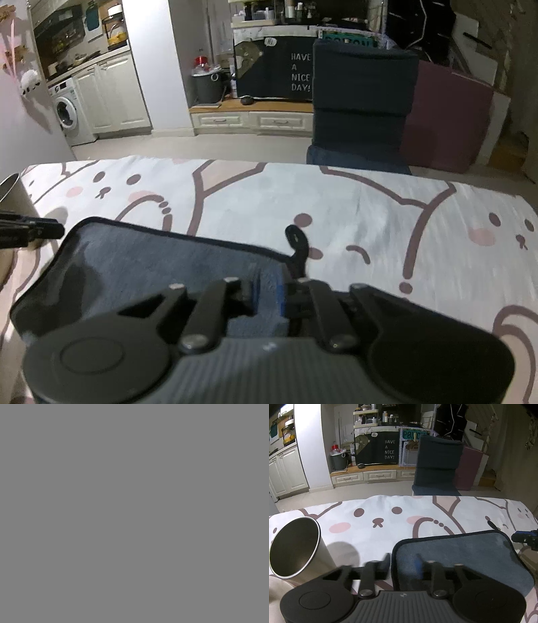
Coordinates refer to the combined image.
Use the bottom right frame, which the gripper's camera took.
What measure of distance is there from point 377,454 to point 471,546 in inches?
68.82

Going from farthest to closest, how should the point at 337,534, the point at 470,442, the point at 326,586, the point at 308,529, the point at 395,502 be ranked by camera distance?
the point at 470,442
the point at 395,502
the point at 337,534
the point at 308,529
the point at 326,586

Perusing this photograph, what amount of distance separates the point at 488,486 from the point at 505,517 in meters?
2.448

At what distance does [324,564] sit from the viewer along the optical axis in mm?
124

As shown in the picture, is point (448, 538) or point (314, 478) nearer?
point (448, 538)

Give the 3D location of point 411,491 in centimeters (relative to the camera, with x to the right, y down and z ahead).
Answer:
(11.7, -48.5, 167.1)

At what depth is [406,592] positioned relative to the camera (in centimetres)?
6.1

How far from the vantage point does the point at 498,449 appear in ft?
5.766

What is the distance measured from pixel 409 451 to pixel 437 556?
166.5 cm

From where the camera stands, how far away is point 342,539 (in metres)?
0.227

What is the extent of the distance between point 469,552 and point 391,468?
169.5 centimetres

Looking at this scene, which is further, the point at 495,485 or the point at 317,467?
the point at 495,485

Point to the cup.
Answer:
[294, 547]

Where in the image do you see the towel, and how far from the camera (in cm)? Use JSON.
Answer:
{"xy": [471, 556], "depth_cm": 21.5}

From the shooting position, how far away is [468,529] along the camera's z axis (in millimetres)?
270

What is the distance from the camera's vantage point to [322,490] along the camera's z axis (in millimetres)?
1618

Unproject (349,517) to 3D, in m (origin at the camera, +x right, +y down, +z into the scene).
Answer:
(-0.120, -0.020, 0.266)

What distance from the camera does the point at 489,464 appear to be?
2111mm

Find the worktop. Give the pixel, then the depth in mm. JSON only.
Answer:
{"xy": [387, 538], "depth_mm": 238}

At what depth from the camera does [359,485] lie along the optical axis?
1727 millimetres
